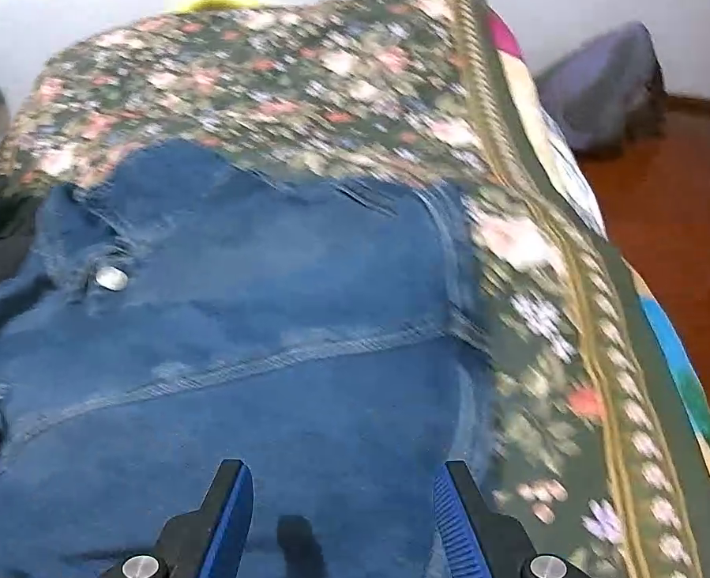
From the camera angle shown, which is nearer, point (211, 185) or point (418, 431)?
point (418, 431)

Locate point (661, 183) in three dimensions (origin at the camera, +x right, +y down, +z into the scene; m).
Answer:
(0.871, -0.331, 1.177)

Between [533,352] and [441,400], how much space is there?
0.223 ft

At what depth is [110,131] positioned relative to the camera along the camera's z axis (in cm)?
49.8

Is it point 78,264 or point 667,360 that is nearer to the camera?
point 667,360

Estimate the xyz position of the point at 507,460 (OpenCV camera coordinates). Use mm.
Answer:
(64, 70, 187)

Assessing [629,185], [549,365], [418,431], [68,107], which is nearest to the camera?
[418,431]

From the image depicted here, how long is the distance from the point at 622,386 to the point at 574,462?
0.058m

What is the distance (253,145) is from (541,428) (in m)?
0.311

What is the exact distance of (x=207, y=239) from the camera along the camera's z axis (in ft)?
0.990

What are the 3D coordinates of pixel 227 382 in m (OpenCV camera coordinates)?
(-0.056, 0.040, 0.206)

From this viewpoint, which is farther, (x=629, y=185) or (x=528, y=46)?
(x=528, y=46)

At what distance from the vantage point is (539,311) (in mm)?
249

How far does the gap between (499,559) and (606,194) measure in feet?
4.266

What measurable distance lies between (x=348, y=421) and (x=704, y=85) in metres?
1.944

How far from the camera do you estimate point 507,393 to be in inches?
8.37

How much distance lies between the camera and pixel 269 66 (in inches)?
24.21

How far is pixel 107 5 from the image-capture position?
47.34 inches

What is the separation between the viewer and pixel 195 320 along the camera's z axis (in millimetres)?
258

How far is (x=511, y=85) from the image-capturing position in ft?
1.947

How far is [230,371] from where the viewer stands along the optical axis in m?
0.213

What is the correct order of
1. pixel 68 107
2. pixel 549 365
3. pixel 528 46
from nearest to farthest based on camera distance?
pixel 549 365 < pixel 68 107 < pixel 528 46

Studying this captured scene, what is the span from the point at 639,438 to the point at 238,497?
0.616 feet
